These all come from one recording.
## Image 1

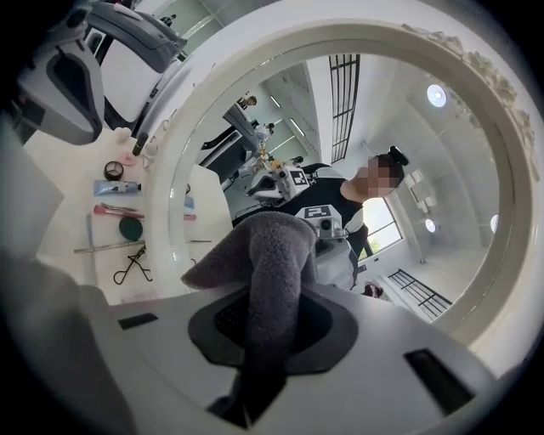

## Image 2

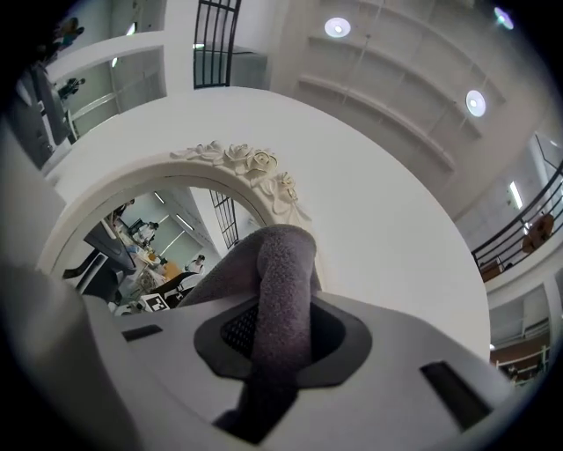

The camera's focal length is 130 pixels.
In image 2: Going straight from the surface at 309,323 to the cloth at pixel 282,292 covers 0.025 meters.
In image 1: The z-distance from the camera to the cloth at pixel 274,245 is 0.087 meters.
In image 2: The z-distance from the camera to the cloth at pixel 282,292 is 0.076 meters.
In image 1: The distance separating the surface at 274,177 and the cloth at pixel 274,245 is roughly 0.299 meters.
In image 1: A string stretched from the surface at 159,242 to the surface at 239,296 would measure 0.207 meters.
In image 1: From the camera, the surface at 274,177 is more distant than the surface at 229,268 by 0.252 meters.
